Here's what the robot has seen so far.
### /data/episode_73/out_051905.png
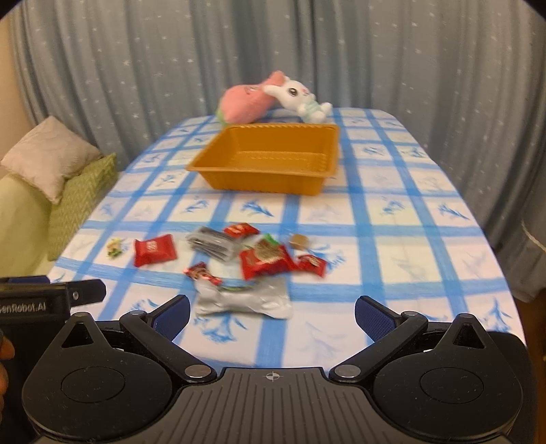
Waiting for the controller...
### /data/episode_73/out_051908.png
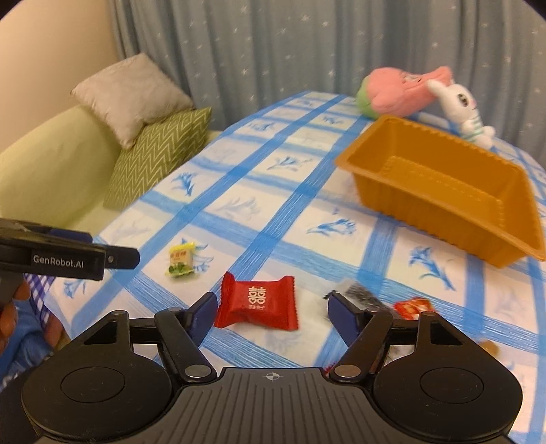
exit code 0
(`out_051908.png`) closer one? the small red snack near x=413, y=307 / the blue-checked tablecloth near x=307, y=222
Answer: the small red snack
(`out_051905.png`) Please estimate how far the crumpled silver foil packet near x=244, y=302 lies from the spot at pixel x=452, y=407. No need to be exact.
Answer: 26 centimeters
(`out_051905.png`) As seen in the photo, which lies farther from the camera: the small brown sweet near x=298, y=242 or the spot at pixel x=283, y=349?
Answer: the small brown sweet near x=298, y=242
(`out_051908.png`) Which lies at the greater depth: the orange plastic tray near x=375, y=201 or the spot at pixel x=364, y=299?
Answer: the orange plastic tray near x=375, y=201
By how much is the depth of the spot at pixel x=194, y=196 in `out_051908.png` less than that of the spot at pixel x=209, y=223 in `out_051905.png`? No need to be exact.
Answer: 8 centimeters
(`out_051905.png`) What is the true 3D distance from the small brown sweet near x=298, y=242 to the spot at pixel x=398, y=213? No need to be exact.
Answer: 18 centimeters
